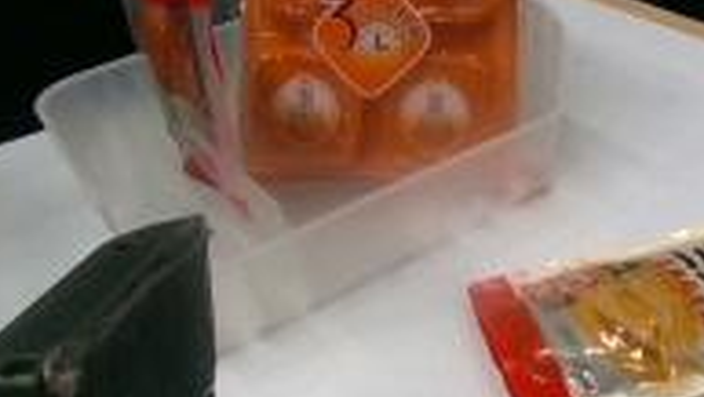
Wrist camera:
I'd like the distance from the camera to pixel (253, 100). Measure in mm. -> Its depth is about 430 millimetres.
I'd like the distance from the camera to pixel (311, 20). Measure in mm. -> Its depth is about 416 millimetres.
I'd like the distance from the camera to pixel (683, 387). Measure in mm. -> Its depth is about 290 millimetres.
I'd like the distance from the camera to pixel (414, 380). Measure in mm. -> Its depth is about 328 millimetres.
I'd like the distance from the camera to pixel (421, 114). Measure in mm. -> Its depth is about 410 millimetres.
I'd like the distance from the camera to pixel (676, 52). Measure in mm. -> Its depth is about 532 millimetres.
